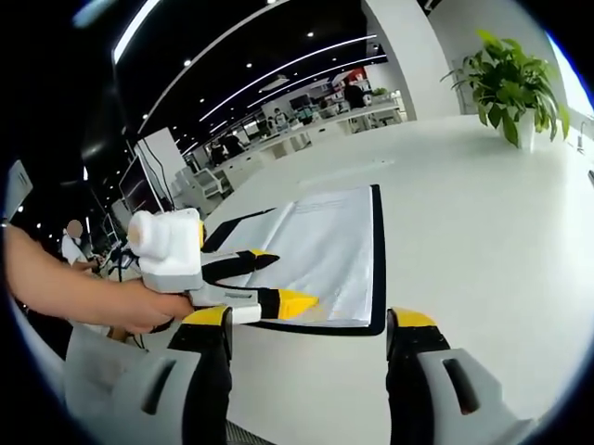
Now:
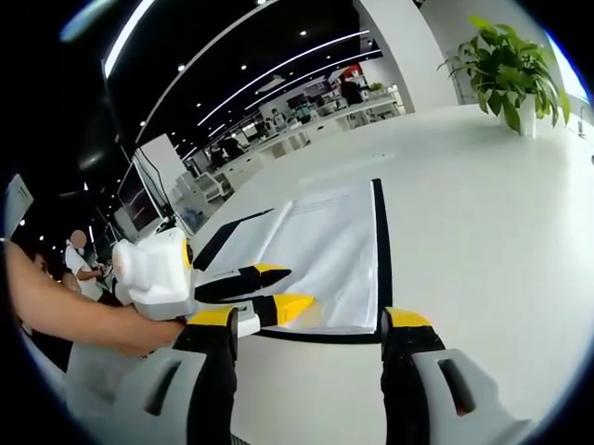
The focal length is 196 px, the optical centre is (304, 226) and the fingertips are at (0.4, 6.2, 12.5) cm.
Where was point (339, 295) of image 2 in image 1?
[338, 292]
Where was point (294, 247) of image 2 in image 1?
[295, 246]
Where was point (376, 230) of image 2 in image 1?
[373, 232]
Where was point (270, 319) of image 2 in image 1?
[271, 311]
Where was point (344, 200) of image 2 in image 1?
[344, 203]
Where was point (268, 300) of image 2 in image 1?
[273, 293]
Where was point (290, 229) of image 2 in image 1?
[291, 229]
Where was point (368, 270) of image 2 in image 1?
[365, 269]
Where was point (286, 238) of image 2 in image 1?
[287, 237]
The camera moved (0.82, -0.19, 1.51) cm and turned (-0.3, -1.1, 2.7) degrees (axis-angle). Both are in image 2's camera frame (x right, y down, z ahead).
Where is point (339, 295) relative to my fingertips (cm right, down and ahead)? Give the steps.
Match in image 1: (338, 292)
Lens distortion: small
Without the rotation = (338, 292) rotated by (0.3, 1.1, -2.7) degrees = (345, 289)
Shift in x = 345 - 339 = 6 px, too small to triangulate
Depth by eye: about 18.8 cm
Right of the camera: about 3.5 cm
Down from the camera: about 7.0 cm
From the fingertips = (right, down, depth) - fingertips = (3.5, 7.0, 18.8) - (0.4, 6.2, 12.5) = (3.1, 0.8, 6.3) cm
Between the fingers? no
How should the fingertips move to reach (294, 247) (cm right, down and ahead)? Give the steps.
Match in image 1: (295, 246)
Lens distortion: small
Without the rotation = (295, 246) rotated by (0.3, 1.1, -2.7) degrees = (300, 245)
Shift in x = 300 - 294 = 6 px, too small to triangulate
Depth by eye: about 30.1 cm
Right of the camera = (x - centre x) * depth / focal length = (294 - 304) * 30.1 / 196 = -1.5 cm
Down from the camera = (y - centre y) * depth / focal length = (247 - 226) * 30.1 / 196 = 3.2 cm
From the fingertips = (right, down, depth) - fingertips = (-1.5, 3.2, 30.1) - (0.4, 6.2, 12.5) = (-1.9, -3.0, 17.6) cm
Between the fingers? no
